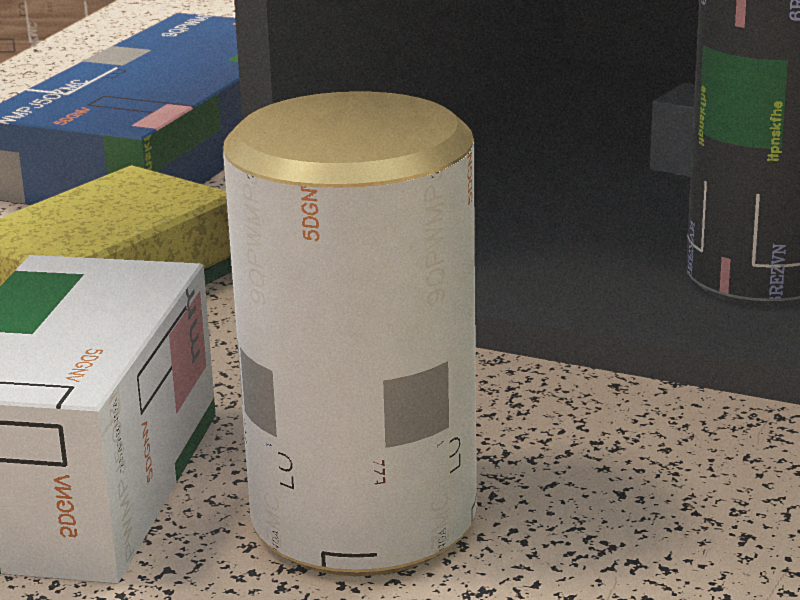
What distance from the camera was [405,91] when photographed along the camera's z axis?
69.4cm

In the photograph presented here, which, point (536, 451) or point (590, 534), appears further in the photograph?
point (536, 451)

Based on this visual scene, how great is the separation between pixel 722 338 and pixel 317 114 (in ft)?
0.61

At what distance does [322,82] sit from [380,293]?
0.696 ft

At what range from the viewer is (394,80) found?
68.2cm

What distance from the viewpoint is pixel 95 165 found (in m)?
0.71

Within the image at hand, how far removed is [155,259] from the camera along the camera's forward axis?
624 millimetres

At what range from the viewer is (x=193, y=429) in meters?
0.53

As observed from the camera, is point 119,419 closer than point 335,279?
No

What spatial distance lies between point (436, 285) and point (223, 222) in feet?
0.75

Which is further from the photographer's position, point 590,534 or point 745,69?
point 745,69

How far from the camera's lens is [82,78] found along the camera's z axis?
774 mm

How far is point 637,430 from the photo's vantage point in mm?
538

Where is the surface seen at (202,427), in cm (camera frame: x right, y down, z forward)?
(-6.3, 4.1, 53.9)

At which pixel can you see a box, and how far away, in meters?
(126, 111), 0.728 meters

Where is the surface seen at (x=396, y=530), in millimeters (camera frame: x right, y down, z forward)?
(-1, 63, 458)

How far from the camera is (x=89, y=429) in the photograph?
446 millimetres

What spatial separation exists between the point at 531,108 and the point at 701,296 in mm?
221
